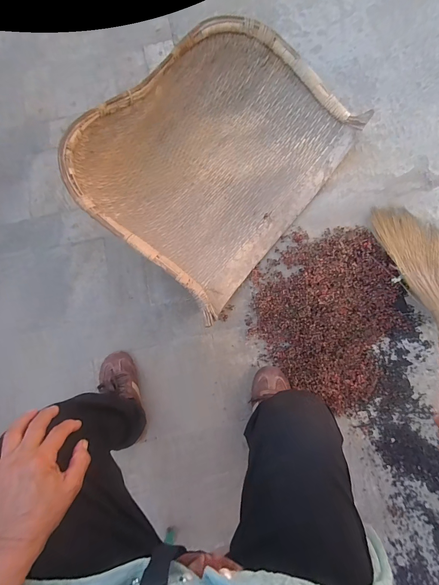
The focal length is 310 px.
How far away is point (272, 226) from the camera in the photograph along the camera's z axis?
0.88m

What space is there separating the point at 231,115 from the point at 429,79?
2.134 ft

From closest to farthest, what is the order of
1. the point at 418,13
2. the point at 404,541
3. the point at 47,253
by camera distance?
the point at 404,541 < the point at 47,253 < the point at 418,13

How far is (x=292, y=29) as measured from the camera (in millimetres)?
1056

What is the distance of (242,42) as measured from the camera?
865 mm

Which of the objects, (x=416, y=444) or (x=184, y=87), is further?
(x=184, y=87)

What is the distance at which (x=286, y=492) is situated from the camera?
0.36 meters

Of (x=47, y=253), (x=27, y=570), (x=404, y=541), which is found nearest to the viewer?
(x=27, y=570)

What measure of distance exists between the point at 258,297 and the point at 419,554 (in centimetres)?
68.5

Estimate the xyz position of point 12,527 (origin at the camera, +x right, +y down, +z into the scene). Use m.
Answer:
(-0.209, 0.237, 0.310)

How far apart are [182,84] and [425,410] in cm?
111.1

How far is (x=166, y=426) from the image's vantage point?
0.78 m

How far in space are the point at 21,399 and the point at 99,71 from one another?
103.9 cm

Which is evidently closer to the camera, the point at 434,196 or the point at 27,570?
the point at 27,570

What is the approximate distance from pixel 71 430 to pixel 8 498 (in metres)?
0.08

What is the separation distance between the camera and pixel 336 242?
0.86 meters

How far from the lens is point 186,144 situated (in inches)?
37.68

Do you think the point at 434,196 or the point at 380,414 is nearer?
the point at 380,414

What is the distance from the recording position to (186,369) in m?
0.81

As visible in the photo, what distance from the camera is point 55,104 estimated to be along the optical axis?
98.5cm

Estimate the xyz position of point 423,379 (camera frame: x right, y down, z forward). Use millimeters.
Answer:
(515, 220, 777)

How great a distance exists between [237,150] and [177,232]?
1.093 ft

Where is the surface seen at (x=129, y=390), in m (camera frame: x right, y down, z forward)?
(-0.215, 0.235, 0.736)
